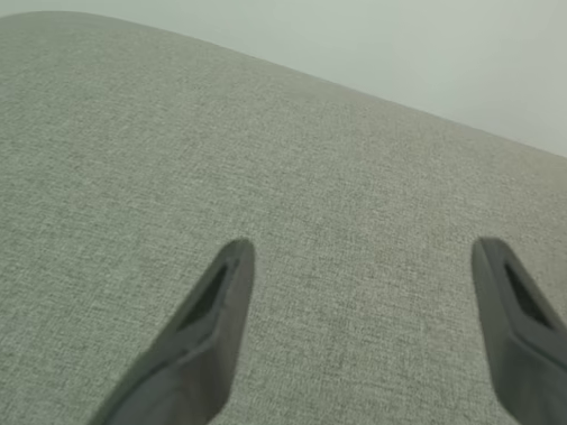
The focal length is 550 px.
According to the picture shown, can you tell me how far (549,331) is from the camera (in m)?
0.075

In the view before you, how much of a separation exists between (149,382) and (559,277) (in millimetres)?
248

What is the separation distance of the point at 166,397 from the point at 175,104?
28.3 centimetres

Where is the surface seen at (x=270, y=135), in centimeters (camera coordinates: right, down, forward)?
(-0.8, -4.6, 32.6)

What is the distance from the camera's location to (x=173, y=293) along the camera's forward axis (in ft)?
0.707

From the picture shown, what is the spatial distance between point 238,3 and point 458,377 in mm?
498

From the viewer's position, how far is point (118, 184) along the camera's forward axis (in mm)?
261

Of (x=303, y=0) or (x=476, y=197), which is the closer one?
(x=476, y=197)

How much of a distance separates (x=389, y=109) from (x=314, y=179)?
161mm

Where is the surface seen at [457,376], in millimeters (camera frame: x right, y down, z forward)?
(68, 65, 205)

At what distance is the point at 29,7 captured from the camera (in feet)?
2.103

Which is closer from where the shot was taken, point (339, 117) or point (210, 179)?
point (210, 179)

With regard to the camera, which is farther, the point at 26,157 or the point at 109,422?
the point at 26,157

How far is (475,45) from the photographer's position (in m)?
0.565

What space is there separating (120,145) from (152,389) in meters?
0.230

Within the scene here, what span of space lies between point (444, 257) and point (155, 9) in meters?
0.482

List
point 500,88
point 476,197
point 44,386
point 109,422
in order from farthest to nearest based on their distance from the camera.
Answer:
point 500,88
point 476,197
point 44,386
point 109,422

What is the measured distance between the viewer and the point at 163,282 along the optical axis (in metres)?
0.219

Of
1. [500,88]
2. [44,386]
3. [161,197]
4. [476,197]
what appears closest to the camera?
[44,386]

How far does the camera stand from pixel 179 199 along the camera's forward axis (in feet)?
0.853

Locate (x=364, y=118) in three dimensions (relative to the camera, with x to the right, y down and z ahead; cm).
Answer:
(5.7, -6.8, 38.8)

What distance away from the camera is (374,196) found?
0.960 feet

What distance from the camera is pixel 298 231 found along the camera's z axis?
0.256 m
